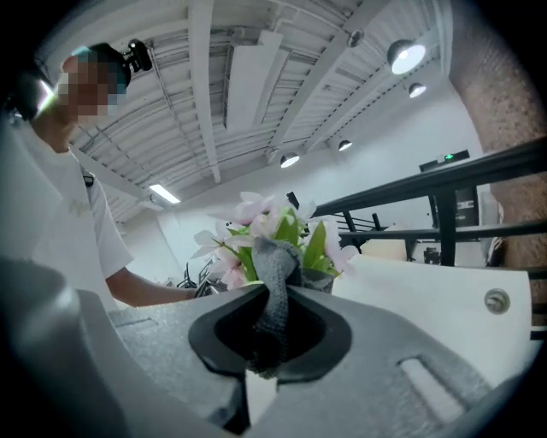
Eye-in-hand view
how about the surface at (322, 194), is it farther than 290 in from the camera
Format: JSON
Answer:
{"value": false}
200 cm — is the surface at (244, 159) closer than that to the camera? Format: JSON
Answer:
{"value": false}
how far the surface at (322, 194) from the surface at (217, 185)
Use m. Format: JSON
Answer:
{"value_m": 4.093}
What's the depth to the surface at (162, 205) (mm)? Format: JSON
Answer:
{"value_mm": 3007}
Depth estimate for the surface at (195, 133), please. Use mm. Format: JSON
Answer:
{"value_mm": 1899}
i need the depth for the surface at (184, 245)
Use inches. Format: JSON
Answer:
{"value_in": 135.8}
